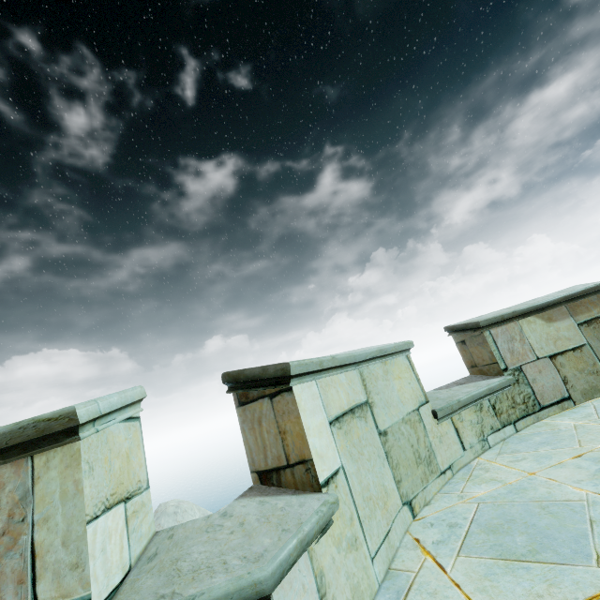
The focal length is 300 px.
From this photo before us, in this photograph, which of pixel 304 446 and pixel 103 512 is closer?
pixel 103 512

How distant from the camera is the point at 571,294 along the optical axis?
14.5 feet

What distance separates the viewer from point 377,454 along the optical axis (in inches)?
97.4

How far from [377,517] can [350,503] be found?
0.36 meters

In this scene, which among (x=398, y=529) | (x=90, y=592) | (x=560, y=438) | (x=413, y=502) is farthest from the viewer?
(x=560, y=438)

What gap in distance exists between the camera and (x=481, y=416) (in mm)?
3660

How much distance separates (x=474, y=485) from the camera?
2742 millimetres

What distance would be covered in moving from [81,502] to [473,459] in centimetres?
364

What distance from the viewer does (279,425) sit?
2.00m

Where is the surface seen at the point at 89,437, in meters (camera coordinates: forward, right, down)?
(1.40, -0.98, 0.64)

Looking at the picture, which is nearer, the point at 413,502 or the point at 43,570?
the point at 43,570

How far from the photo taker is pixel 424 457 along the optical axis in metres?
2.92

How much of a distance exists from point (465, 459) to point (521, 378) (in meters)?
1.59

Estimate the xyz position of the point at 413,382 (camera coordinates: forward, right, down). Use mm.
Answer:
(3344, 1270, 925)

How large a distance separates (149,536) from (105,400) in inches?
31.7

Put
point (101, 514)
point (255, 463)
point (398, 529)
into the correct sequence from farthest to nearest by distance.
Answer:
point (398, 529)
point (255, 463)
point (101, 514)

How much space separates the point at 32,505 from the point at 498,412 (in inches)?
174

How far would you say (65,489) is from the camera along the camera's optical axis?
128cm

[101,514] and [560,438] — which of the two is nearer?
[101,514]

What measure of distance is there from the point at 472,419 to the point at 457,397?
0.29 meters

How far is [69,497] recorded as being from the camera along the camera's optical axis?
1268mm

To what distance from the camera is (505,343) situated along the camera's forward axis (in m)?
4.21

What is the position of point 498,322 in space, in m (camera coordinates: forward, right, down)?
(4.27, 2.82, 0.31)
